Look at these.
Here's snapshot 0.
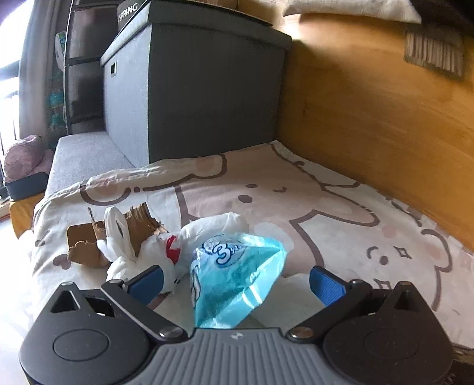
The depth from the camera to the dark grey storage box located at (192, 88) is 0.362 metres.
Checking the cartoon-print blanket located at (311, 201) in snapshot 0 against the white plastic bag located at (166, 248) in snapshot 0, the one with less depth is the white plastic bag.
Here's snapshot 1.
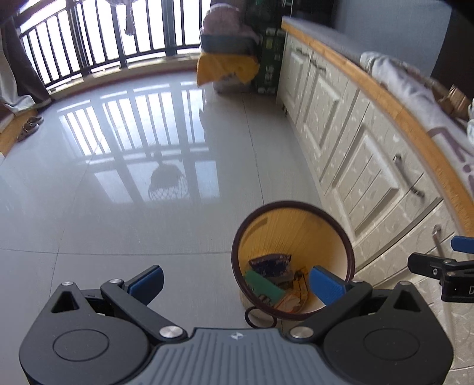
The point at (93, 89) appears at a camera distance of 1.397 metres.
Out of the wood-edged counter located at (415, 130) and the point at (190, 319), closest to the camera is the wood-edged counter located at (415, 130).
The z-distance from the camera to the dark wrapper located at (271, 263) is 0.572 metres.
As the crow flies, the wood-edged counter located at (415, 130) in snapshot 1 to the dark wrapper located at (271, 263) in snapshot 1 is 0.462 metres.
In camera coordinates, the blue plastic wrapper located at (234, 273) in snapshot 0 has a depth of 0.146 metres.
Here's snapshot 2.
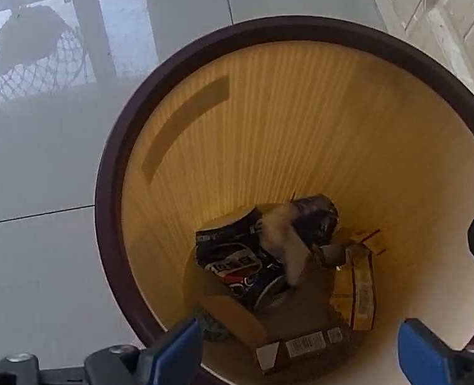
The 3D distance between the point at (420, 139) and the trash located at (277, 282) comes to 0.199 metres.
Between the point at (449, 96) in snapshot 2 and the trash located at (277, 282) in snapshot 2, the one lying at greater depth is the trash located at (277, 282) in snapshot 2.
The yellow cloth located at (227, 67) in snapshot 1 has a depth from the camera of 1.008 metres.
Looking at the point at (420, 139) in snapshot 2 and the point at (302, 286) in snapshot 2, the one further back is the point at (302, 286) in snapshot 2.
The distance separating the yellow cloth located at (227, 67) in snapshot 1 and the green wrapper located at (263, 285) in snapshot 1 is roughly 1.105 metres.
